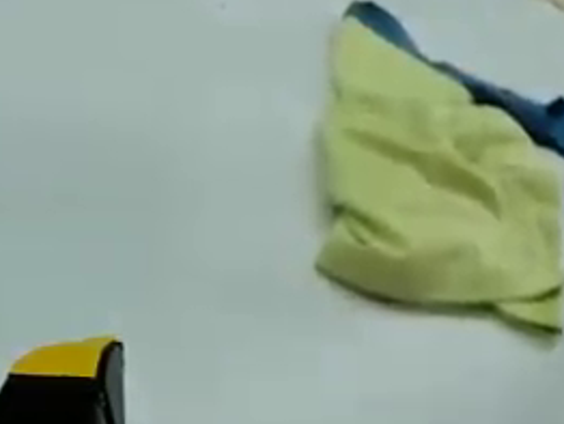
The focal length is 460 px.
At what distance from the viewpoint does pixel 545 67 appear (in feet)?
1.955

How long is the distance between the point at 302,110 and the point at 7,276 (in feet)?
0.836

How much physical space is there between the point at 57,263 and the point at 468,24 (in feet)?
2.340

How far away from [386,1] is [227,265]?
60.0 cm

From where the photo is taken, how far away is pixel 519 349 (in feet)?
0.715

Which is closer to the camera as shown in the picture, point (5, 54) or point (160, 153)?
point (160, 153)

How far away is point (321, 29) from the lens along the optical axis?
0.511 metres

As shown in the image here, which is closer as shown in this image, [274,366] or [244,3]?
[274,366]

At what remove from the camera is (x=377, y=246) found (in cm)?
22.9

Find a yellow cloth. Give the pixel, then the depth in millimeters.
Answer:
[429,186], 280 millimeters

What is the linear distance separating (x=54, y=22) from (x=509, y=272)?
1.520 feet

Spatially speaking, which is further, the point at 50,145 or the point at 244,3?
the point at 244,3

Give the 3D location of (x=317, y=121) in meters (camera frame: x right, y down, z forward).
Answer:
(0.027, -0.071, 0.354)

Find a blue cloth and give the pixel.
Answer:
(517,106)

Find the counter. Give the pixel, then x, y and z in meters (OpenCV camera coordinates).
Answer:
(54, 158), at (-0.148, -0.028, 0.269)

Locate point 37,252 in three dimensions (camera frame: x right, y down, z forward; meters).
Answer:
(-0.129, 0.026, 0.216)

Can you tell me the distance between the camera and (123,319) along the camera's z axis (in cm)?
20.2

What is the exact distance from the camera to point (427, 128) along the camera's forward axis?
30.4cm

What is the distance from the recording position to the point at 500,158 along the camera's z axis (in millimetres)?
321

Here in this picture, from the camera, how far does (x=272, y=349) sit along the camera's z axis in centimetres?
20.6
